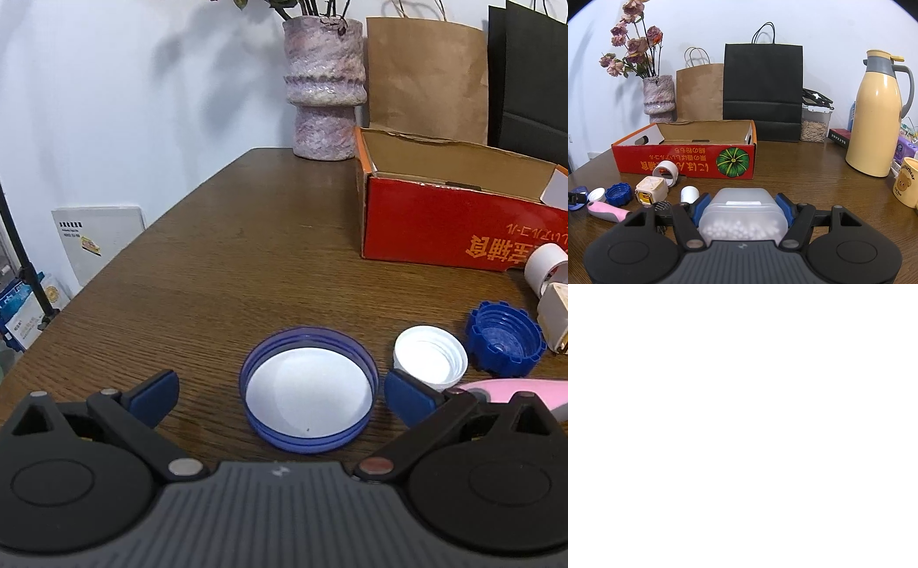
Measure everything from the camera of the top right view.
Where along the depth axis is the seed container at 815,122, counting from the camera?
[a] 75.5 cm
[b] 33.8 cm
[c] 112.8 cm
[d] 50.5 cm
[d]
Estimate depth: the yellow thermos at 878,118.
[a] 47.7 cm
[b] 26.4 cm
[b]
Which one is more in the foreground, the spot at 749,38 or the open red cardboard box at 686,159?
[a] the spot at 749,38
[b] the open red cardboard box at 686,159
[b]
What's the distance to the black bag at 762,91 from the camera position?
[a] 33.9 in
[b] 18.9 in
[b]
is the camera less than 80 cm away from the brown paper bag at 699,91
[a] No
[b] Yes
[b]
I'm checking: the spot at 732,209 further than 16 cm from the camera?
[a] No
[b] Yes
[a]
